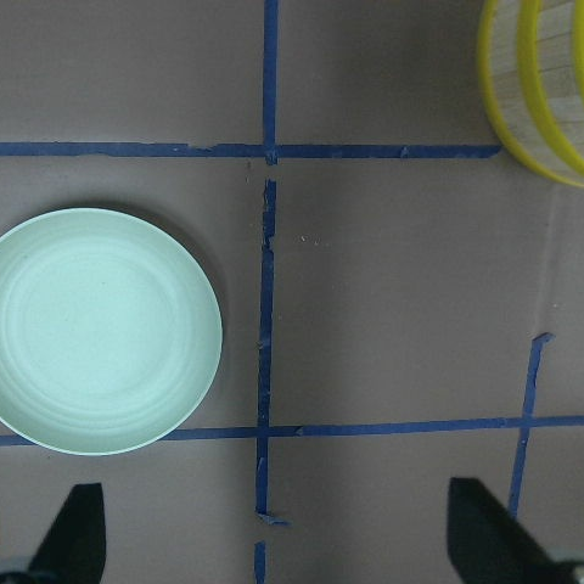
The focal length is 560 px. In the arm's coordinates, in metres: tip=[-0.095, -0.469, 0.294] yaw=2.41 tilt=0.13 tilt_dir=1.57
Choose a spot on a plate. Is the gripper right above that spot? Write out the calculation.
Plate: pixel (91, 325)
Spot straight below the gripper: (215, 294)
Error right in the image ≈ -0.101 m
Error up in the image ≈ -0.027 m
Image right, in the arm's axes = (cos(yaw), sin(yaw)) = (cos(2.41), sin(2.41)) = (-0.744, 0.668)
Image up, in the arm's axes = (-sin(yaw), cos(yaw)) = (-0.668, -0.744)
Move = error right × image right + error up × image up = -0.101 × (-0.744, 0.668) + (-0.027) × (-0.668, -0.744) = (0.093, -0.047) m
Goal = tip + move = (-0.095, -0.469) + (0.093, -0.047) = (-0.002, -0.516) m
Distance to move = √(0.093² + (-0.047)²) = 0.104 m
Lined up (within 0.02 m)? 0.104 ≥ 0.02, so no
